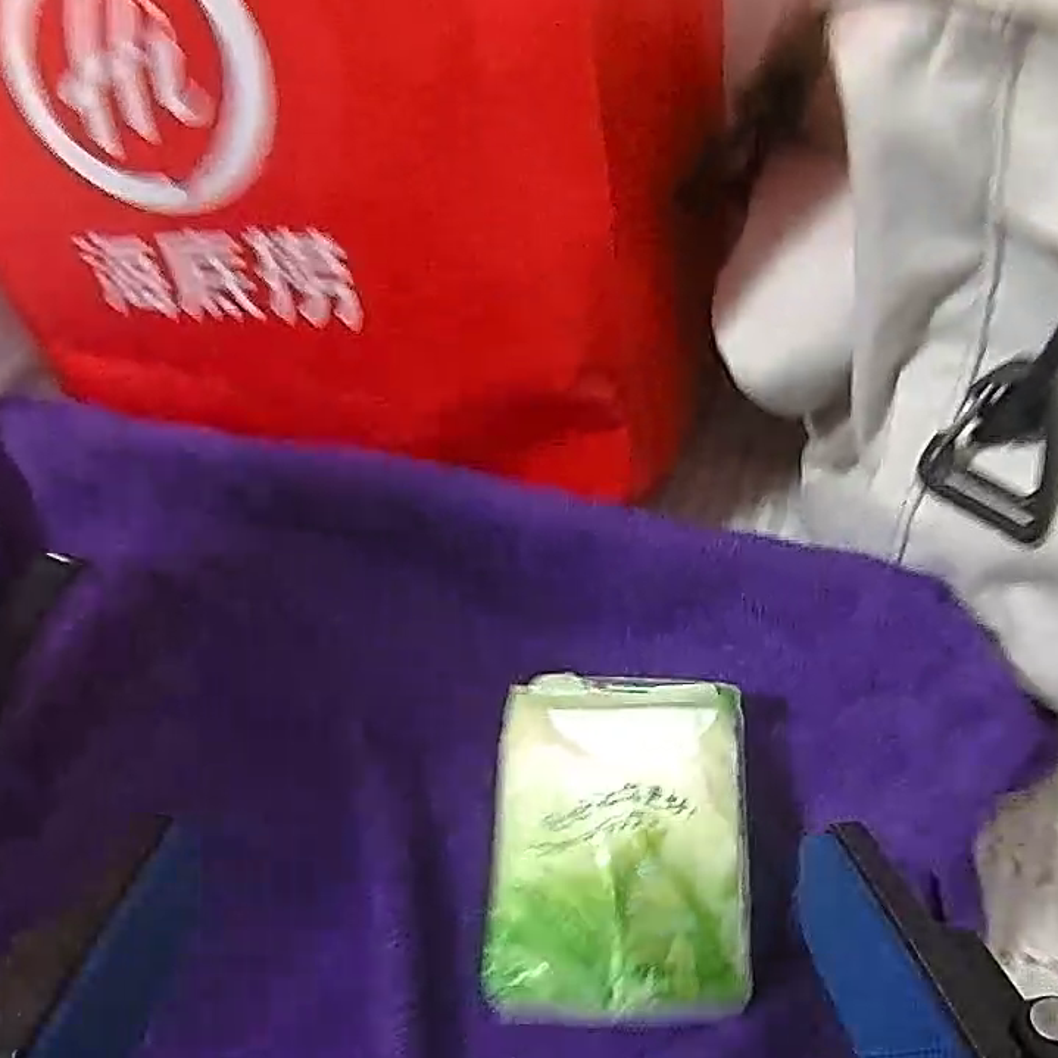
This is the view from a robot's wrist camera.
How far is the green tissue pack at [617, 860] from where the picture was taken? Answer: 17.5 cm
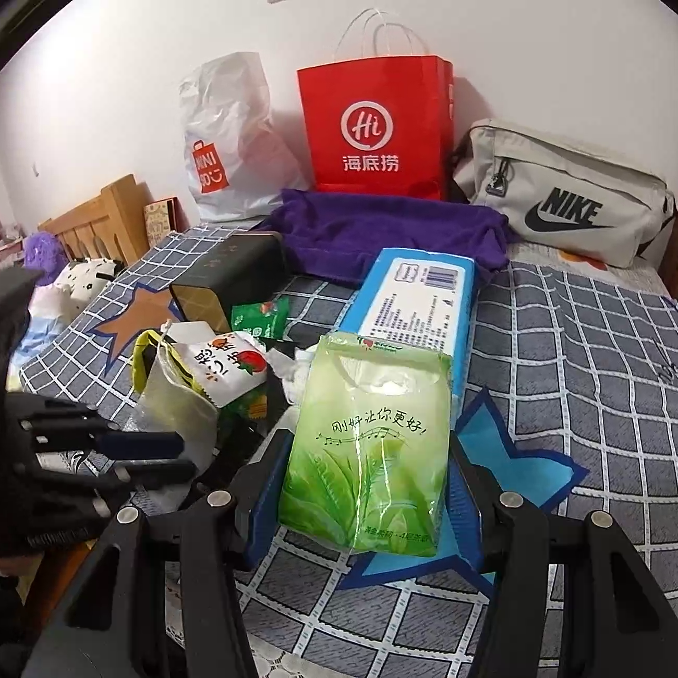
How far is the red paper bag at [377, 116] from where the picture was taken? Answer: 38.7 cm
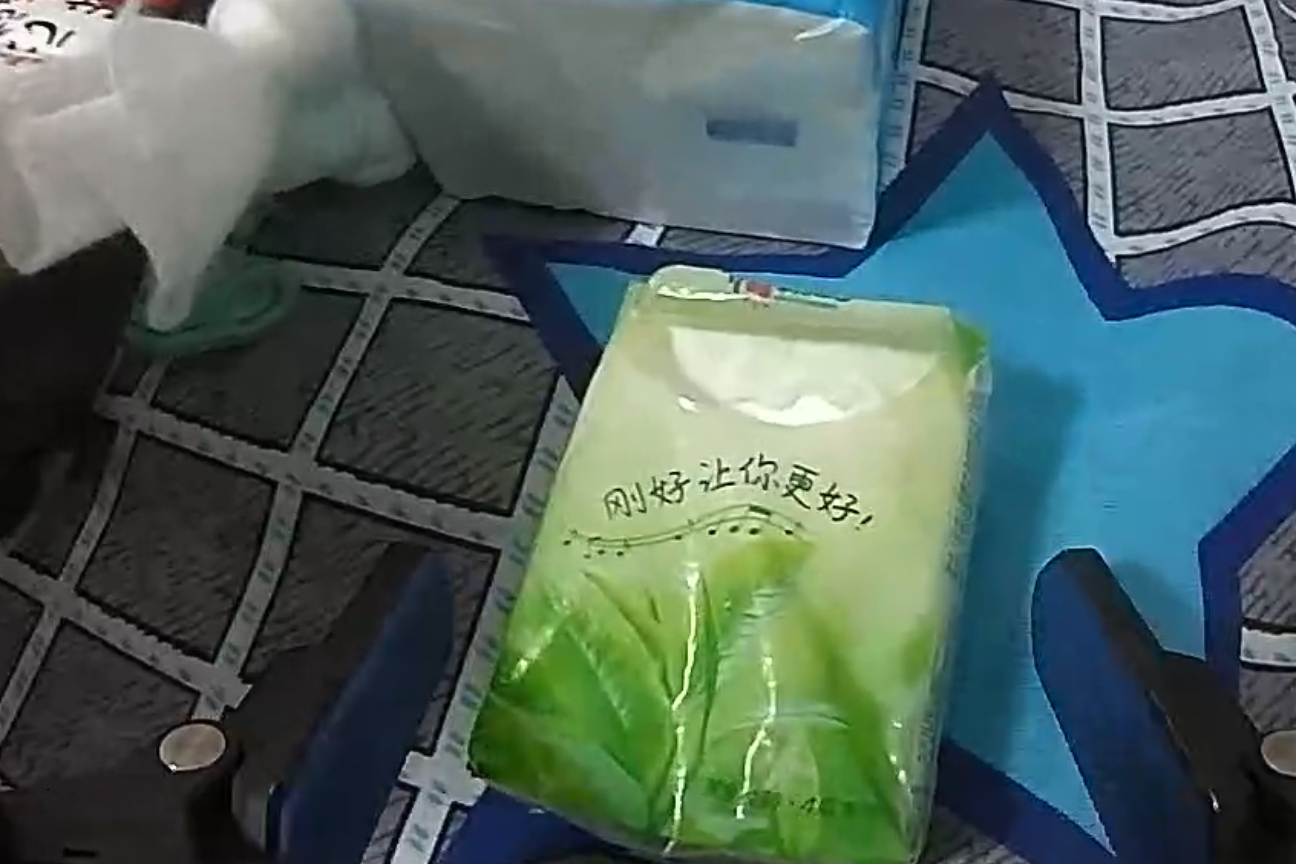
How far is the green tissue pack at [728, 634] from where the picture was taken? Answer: 9.6 cm
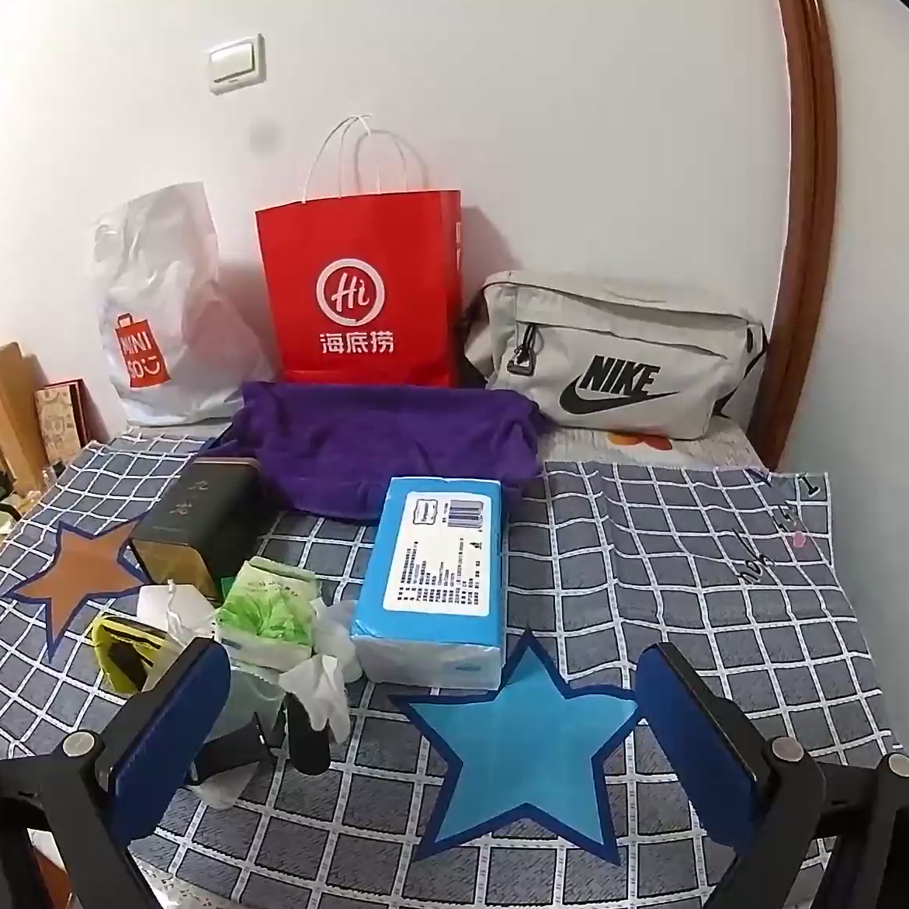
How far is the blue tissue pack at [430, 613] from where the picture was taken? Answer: 27.8 cm
